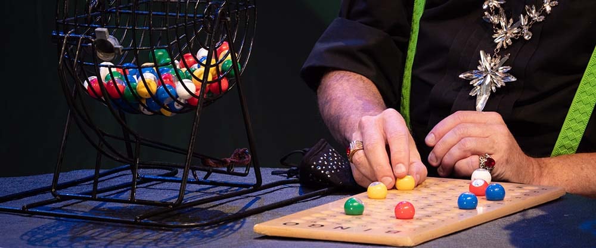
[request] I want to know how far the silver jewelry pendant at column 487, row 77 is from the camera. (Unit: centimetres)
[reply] 155.1 centimetres
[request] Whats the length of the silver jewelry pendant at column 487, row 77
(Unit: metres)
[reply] 0.082 metres
